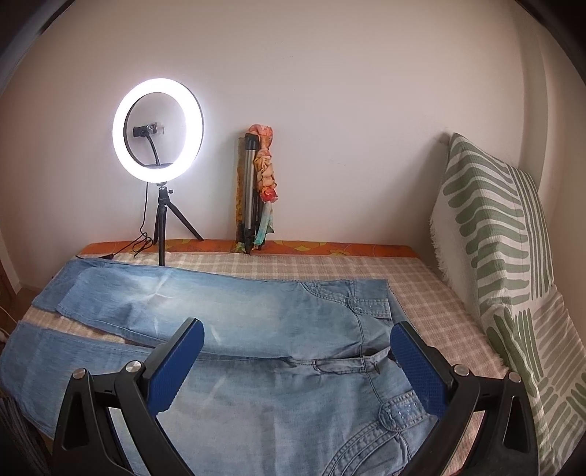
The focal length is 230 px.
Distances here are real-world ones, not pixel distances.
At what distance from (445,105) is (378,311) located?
2.279 feet

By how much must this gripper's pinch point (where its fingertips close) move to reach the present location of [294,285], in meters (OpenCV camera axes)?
(-0.001, 0.032, 0.333)

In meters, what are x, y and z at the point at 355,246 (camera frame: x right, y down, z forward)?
(0.179, -0.014, 0.649)

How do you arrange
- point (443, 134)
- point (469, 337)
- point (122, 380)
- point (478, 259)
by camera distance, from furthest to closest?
1. point (443, 134)
2. point (478, 259)
3. point (469, 337)
4. point (122, 380)

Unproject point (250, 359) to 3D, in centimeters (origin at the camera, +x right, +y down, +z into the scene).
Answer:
(-6.7, 16.4, 31.4)

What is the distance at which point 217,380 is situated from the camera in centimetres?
27.4

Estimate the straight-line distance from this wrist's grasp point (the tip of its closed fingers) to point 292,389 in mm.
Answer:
215

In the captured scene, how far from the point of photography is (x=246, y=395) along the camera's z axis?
262mm

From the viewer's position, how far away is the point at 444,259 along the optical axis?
56.7 cm

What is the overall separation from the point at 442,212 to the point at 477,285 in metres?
0.264

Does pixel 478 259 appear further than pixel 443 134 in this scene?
No

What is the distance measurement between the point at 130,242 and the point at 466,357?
3.196 ft

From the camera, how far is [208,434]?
20.2cm

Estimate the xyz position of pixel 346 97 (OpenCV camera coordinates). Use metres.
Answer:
(0.146, -0.430, 0.517)

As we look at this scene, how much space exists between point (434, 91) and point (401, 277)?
23.86 inches

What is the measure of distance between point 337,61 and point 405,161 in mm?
370

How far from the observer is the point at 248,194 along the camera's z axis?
55.8cm

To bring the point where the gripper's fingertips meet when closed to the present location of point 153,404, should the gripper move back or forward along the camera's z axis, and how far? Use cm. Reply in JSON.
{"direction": "back", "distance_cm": 7.6}

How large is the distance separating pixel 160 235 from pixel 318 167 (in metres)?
0.481

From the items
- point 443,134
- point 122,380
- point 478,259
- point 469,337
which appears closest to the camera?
point 122,380

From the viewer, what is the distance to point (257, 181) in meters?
0.548

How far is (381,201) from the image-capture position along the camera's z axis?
694 millimetres

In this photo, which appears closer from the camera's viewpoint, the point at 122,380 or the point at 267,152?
the point at 122,380

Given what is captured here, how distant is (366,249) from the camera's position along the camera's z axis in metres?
0.643

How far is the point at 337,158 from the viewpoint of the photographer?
2.019 feet

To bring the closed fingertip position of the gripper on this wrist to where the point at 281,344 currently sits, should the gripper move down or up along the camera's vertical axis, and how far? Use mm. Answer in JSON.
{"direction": "down", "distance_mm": 109}
